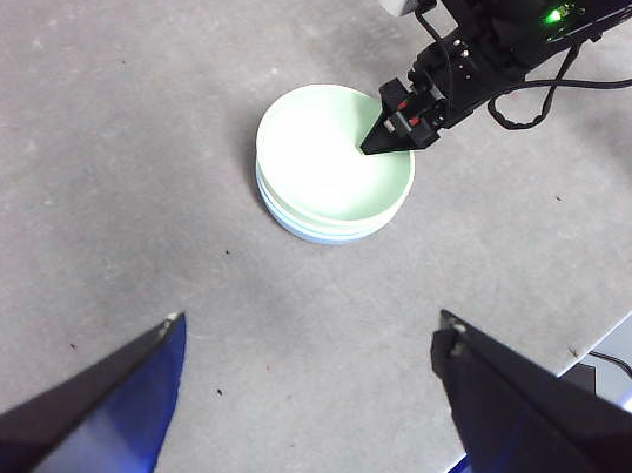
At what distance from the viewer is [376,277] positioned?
0.506 m

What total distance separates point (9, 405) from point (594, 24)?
0.496 meters

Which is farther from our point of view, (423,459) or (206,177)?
(206,177)

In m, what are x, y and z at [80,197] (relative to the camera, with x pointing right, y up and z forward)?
(-0.220, 0.036, 0.498)

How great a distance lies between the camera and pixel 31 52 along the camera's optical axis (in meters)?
0.555

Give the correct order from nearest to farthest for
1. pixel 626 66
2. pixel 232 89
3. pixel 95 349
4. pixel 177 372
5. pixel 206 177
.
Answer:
pixel 177 372, pixel 95 349, pixel 206 177, pixel 232 89, pixel 626 66

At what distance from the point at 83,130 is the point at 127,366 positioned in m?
0.488

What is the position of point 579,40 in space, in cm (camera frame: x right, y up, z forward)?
(17.2, 12.8, 34.8)

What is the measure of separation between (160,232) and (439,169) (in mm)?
294

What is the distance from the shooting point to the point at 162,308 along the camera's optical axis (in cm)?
46.6

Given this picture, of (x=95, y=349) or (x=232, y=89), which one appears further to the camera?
(x=232, y=89)

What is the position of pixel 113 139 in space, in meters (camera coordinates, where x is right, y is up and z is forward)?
(-0.202, 0.097, 0.528)

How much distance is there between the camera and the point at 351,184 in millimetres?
489

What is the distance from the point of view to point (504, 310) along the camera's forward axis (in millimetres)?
513

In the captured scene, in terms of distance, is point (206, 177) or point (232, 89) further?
point (232, 89)

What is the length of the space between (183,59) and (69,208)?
208mm

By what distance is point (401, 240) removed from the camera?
1.727ft

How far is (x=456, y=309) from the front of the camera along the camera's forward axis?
50.6cm

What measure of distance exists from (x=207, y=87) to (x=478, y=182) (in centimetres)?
30.8

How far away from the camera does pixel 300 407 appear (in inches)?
17.61

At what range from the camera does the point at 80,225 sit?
486mm

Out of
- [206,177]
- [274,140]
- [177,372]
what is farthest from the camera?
[206,177]

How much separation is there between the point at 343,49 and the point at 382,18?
0.076 meters
